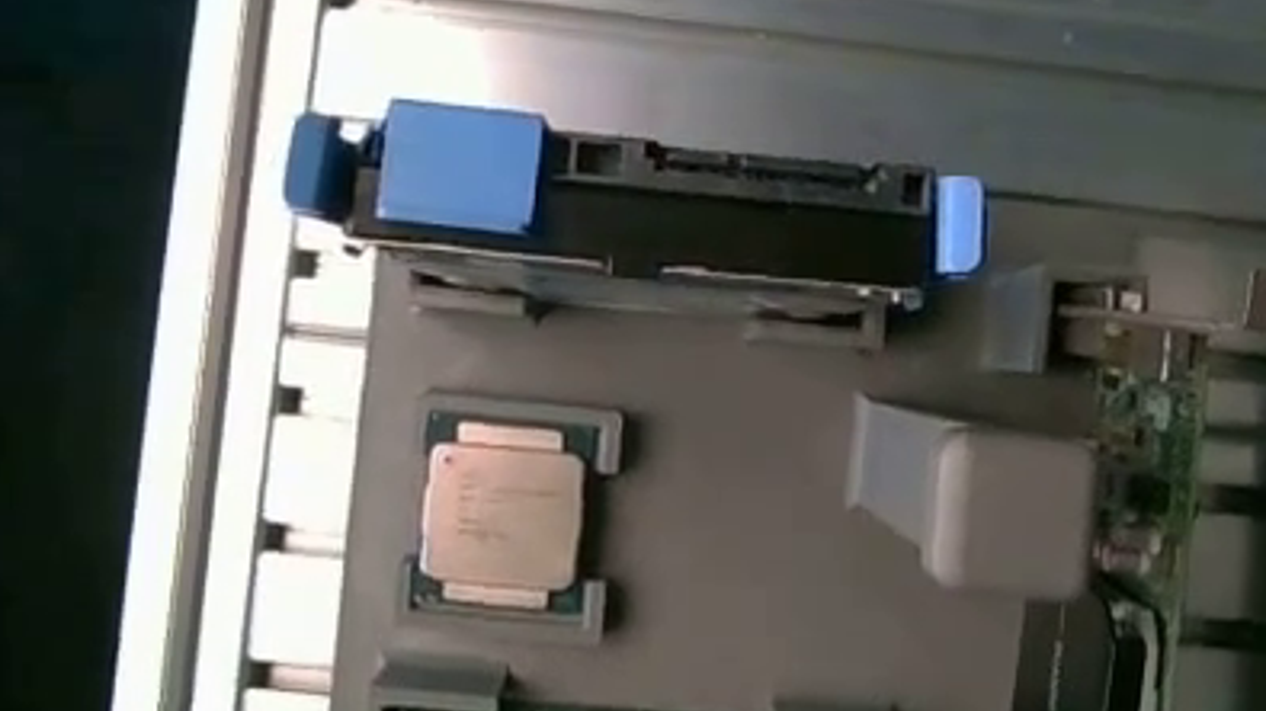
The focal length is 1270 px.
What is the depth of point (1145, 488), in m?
0.300
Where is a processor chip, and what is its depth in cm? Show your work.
Position in the image: (501, 526)
Opposite edges: (425, 516), (578, 533)
Size in the image = sqrt((578 - 425)^2 + (533 - 516)^2) = 154 px
Actual size ≈ 4.2 cm
Depth = focal length * actual size / size in the image = 1270 * 4.2 / 154 = 34.6 cm
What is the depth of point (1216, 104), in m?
0.382
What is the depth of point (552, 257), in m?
0.215
